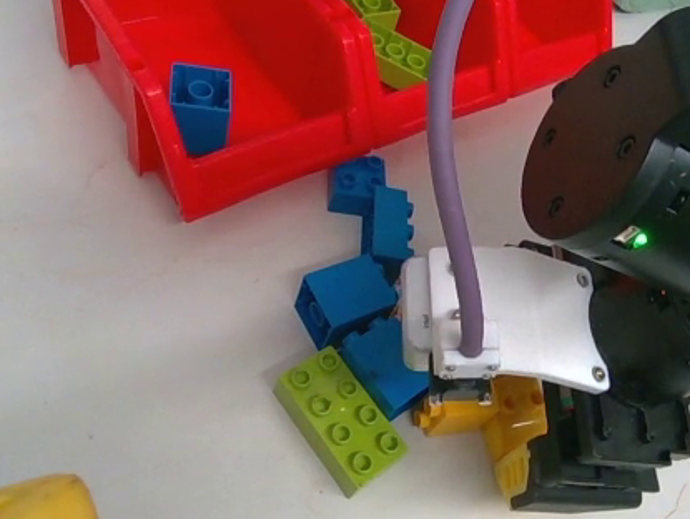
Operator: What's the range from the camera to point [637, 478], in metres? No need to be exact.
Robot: Approx. 0.26 m.
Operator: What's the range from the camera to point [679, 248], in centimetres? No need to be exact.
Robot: Approx. 16 cm.
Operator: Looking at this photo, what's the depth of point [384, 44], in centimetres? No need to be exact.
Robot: Approx. 46 cm.
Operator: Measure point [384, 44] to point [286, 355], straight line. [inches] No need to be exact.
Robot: Approx. 9 in.
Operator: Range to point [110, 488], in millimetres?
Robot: Approx. 285 mm.
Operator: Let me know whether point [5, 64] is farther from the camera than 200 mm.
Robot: Yep.
